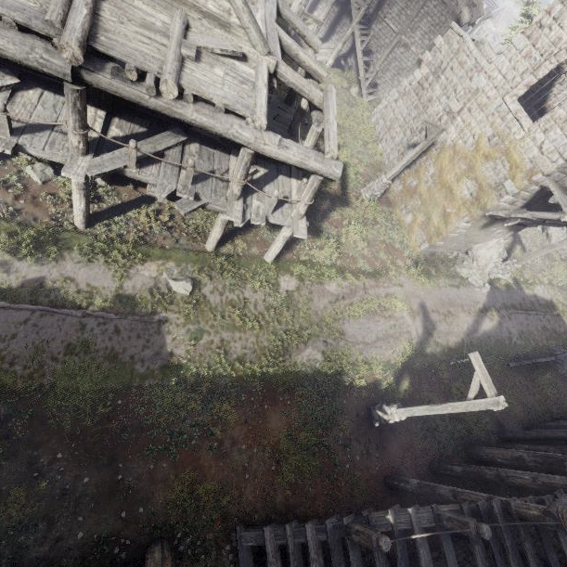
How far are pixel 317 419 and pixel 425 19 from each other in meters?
27.2

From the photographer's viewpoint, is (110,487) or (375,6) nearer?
(110,487)

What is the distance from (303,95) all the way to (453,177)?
10.1m

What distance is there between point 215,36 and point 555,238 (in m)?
30.1

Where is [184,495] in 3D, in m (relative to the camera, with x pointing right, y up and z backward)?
(-2.69, -5.72, -7.92)

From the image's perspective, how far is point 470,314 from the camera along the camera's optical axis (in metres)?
16.9

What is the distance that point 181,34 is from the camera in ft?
23.6

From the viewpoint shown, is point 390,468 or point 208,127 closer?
point 208,127

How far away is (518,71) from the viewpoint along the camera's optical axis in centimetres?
1309

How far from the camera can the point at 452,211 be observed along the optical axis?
15.4 m

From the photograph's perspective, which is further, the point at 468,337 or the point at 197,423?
the point at 468,337

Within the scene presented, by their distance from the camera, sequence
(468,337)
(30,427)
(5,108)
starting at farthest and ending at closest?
(468,337) > (30,427) > (5,108)

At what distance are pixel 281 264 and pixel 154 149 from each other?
251 inches

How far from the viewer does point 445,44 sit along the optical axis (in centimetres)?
1710

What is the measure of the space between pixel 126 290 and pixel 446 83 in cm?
1988

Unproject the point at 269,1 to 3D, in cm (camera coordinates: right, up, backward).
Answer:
(-49, 974, -1037)

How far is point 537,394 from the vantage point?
16451 millimetres

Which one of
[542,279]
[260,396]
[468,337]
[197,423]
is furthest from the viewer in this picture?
[542,279]

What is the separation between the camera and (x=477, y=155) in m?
14.5

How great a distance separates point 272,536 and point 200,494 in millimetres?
2195

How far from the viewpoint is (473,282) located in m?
18.3

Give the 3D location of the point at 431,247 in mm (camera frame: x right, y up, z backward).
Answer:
(8445, 2047, -17075)

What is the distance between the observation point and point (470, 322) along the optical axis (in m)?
16.5
